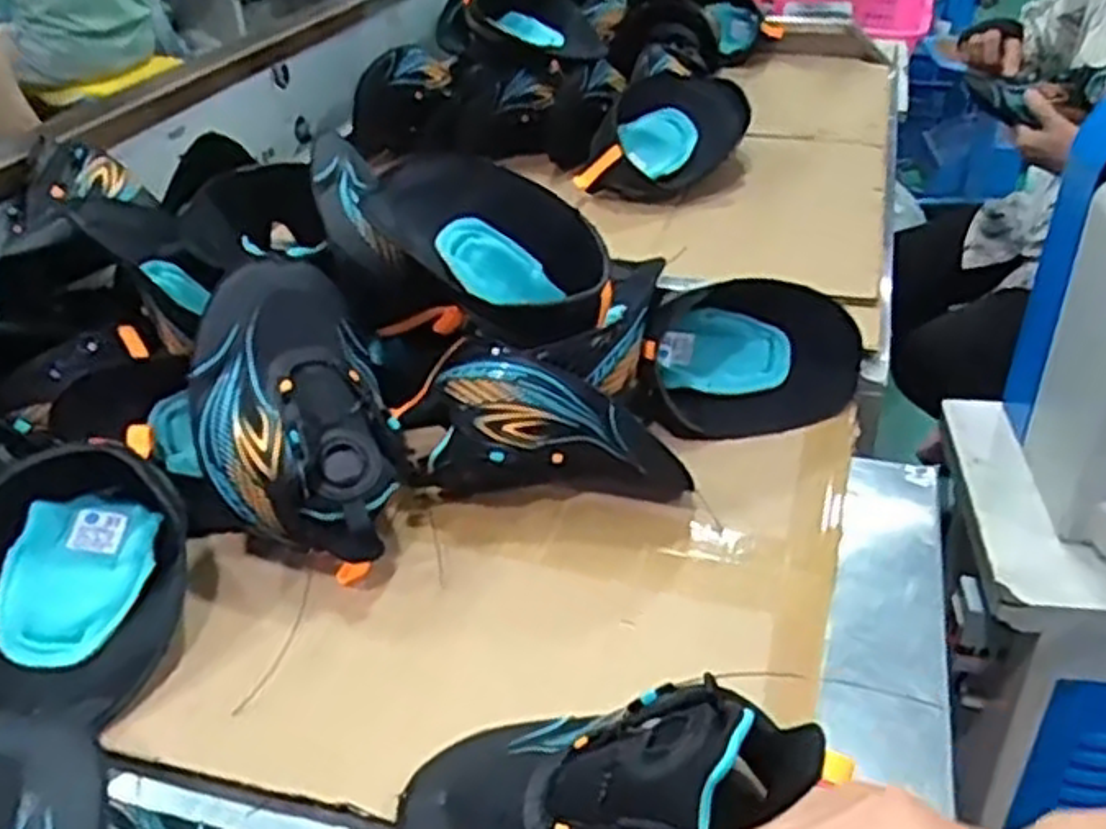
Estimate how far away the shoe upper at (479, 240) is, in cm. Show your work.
Opposite edges: (323, 225), (609, 272)
True size ≈ 20.8 cm
Size in pixels = √((609 − 323)² + (272 − 225)²) = 290 px
Focal length ≈ 950 px
Distance from the camera = focal length × true size ÷ size in pixels = 950 × 20.8 ÷ 290 = 68.1 cm
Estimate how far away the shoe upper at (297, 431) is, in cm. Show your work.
Opposite edges: (245, 265), (367, 568)
True size ≈ 21.0 cm
Size in pixels = √((367 − 245)² + (568 − 265)²) = 327 px
Distance from the camera = focal length × true size ÷ size in pixels = 950 × 21.0 ÷ 327 = 61.0 cm
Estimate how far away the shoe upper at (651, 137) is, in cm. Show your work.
Opposite edges: (575, 184), (744, 94)
True size ≈ 22.2 cm
Size in pixels = √((744 − 575)² + (184 − 94)²) = 191 px
Distance from the camera = focal length × true size ÷ size in pixels = 950 × 22.2 ÷ 191 = 110.4 cm
